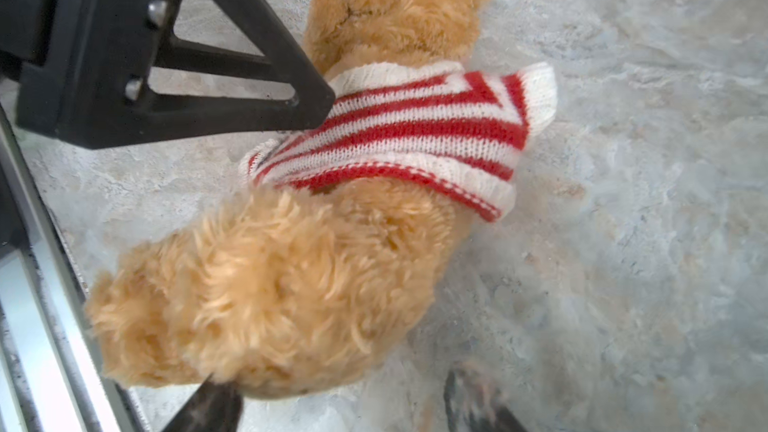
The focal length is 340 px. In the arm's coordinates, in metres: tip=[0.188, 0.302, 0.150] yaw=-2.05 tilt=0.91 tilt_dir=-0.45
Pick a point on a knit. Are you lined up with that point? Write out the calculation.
Knit: at (438, 127)
Spot straight below the gripper: (333, 381)
Error right in the picture ~ 0.044 m
Error up in the picture ~ 0.087 m
Picture right, in the arm's axes = (cos(yaw), sin(yaw)) = (cos(-2.05), sin(-2.05)) = (-0.461, -0.887)
Picture up, in the arm's axes = (-sin(yaw), cos(yaw)) = (0.887, -0.461)
Move = error right * picture right + error up * picture up = 0.044 * (-0.461, -0.887) + 0.087 * (0.887, -0.461) = (0.057, -0.079) m
Goal = tip + move = (0.188, 0.302) + (0.057, -0.079) = (0.245, 0.223) m
Distance to move = sqrt(0.057**2 + (-0.079)**2) = 0.097 m
Lined up (within 0.02 m)? 0.097 >= 0.02, so no
